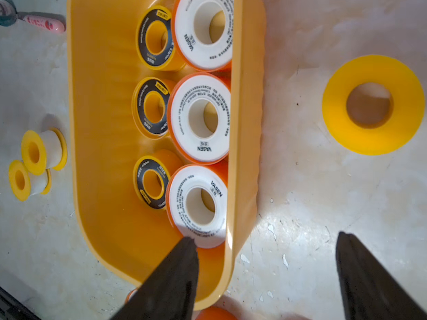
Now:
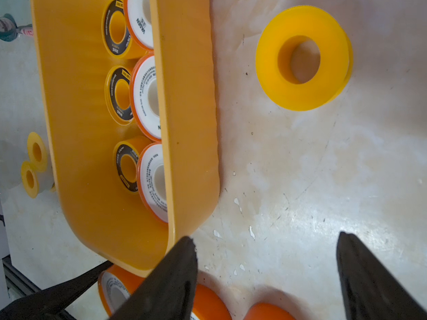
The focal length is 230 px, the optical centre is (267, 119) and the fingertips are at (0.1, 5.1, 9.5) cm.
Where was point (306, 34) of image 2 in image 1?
[382, 83]
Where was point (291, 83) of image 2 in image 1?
[357, 125]
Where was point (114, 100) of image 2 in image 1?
[142, 111]
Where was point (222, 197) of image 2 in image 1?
[256, 222]
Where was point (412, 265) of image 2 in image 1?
out of view
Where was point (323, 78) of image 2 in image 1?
[393, 126]
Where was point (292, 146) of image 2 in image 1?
[340, 182]
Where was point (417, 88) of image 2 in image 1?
out of view
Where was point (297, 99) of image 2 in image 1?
[363, 142]
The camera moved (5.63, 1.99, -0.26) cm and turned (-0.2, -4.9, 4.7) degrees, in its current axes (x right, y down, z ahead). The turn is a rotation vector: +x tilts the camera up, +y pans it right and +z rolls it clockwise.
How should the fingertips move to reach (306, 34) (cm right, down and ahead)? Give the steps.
Match in image 1: (382, 83)
Lens distortion: small
With the camera's turn undone = (382, 83) rotated by (0.2, 4.9, -4.7) degrees = (404, 70)
Shift in x = 404 − 306 = 98 px
Pixels from centre = 404 − 267 = 137 px
Depth = (focal length × move right − pixels from centre × move ahead) ÷ shift = (230 × 5.63 − 137 × (-0.26)) ÷ 98 = (1294.9 − (-35.62)) ÷ 98 = 1330.52 ÷ 98 = 13.6 cm
Right of the camera ≈ 2.3 cm
Down from the camera ≈ -4.6 cm
Offset = (right, down, depth) − fingertips = (2.3, -4.6, 13.6) − (0.1, 5.1, 9.5) = (2.2, -9.7, 4.1) cm
Between the fingers? no
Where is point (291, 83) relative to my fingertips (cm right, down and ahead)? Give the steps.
Match in image 1: (357, 125)
Lens distortion: small
With the camera's turn undone = (357, 125) rotated by (0.2, 4.9, -4.7) degrees = (381, 116)
Shift in x = 381 − 291 = 90 px
Pixels from centre = 381 − 267 = 114 px
Depth = (focal length × move right − pixels from centre × move ahead) ÷ shift = (230 × 5.63 − 114 × (-0.26)) ÷ 90 = (1294.9 − (-29.64)) ÷ 90 = 1324.54 ÷ 90 = 14.7 cm
Right of the camera ≈ 1.5 cm
Down from the camera ≈ -2.1 cm
Offset = (right, down, depth) − fingertips = (1.5, -2.1, 14.7) − (0.1, 5.1, 9.5) = (1.4, -7.2, 5.2) cm
Between the fingers? no
